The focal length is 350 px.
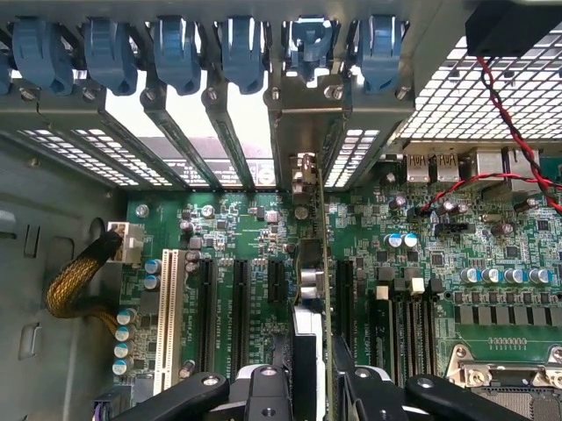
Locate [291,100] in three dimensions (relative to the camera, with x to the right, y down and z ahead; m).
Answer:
(0.004, -0.037, 0.112)

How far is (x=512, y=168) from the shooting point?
0.620 feet

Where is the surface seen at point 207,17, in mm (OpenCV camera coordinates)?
(-21, -56, 98)

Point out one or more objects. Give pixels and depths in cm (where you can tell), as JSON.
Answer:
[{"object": "gpu", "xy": [312, 281]}, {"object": "motherboard", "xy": [438, 254], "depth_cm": 21.0}, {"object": "braided cable", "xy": [78, 277]}]

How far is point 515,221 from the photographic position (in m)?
0.21

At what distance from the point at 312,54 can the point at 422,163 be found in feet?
0.41

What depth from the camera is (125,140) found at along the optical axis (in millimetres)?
138

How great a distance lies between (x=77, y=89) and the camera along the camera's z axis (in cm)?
11.2

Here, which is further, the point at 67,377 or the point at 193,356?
the point at 193,356

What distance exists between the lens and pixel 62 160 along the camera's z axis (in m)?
0.16

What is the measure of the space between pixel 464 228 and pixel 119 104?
0.633ft

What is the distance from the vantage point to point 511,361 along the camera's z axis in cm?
19.8

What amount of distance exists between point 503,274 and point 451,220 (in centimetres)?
4.4

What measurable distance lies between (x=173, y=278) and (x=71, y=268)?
0.06 m

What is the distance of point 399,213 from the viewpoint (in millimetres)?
216

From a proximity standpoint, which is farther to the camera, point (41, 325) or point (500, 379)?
point (500, 379)

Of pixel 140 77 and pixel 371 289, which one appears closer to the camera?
pixel 140 77

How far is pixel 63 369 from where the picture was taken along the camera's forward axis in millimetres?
170
